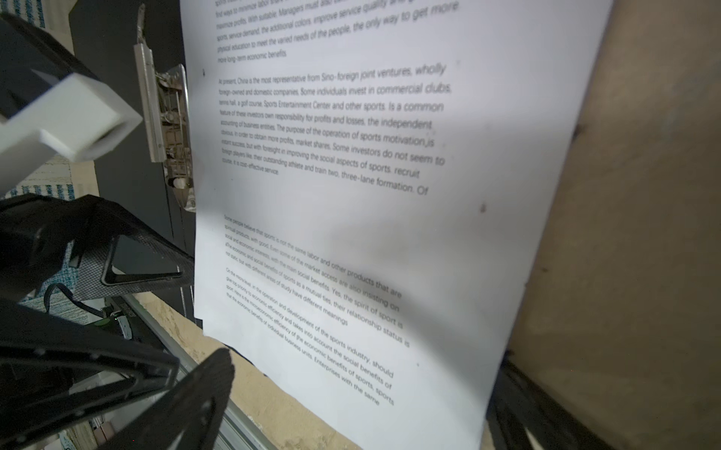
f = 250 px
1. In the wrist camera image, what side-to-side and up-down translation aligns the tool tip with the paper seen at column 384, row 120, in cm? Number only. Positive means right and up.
(+1, +8)
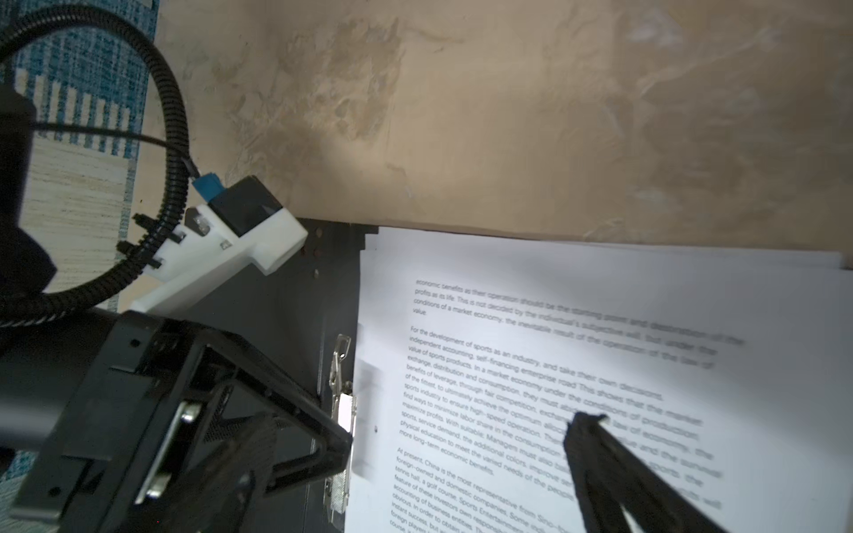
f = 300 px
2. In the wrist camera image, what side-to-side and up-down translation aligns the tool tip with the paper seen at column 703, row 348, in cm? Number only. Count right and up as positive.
(+12, +0)
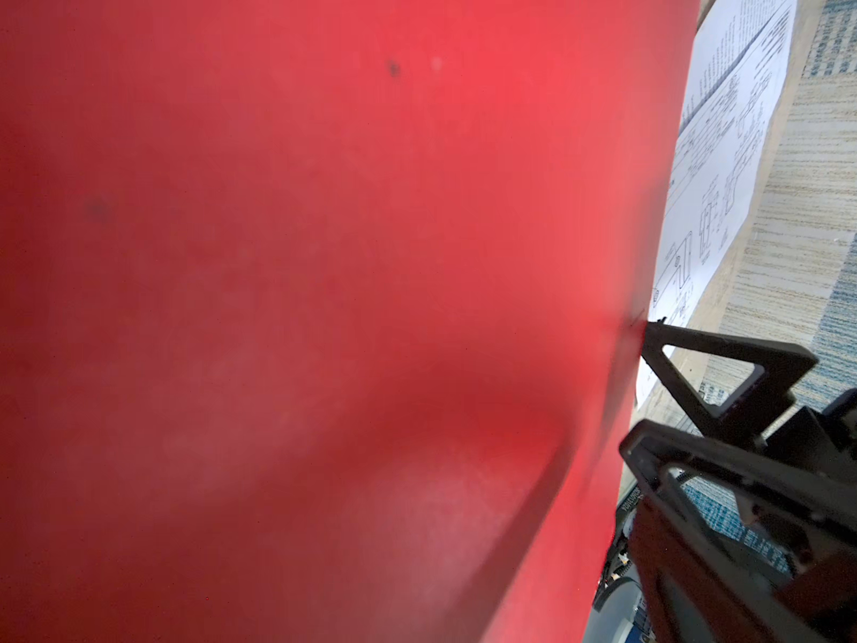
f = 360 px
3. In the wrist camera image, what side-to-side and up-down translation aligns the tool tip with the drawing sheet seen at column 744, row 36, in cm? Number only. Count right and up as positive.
(+17, +13)
